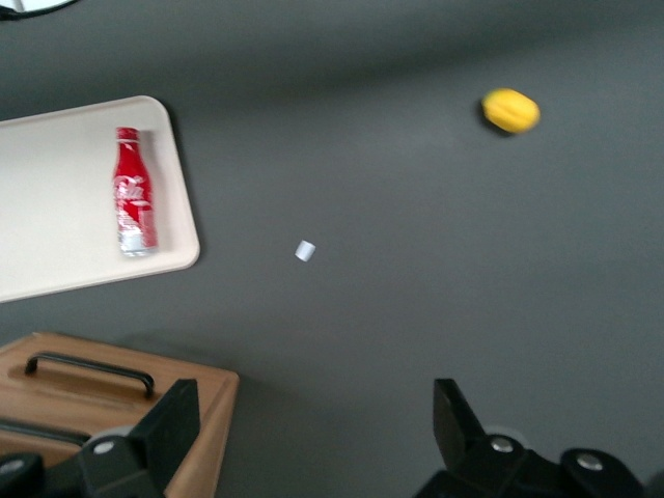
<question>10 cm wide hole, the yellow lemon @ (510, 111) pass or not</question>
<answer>Yes</answer>
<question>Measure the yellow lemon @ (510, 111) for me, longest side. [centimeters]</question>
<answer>About 9.0 cm</answer>
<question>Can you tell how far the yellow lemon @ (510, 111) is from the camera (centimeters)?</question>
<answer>About 59.5 cm</answer>
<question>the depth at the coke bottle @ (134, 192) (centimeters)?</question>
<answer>About 59.2 cm</answer>
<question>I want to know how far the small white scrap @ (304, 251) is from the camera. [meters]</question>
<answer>About 0.649 m</answer>
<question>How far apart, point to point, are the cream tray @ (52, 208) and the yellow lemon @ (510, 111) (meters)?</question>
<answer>About 0.725 m</answer>
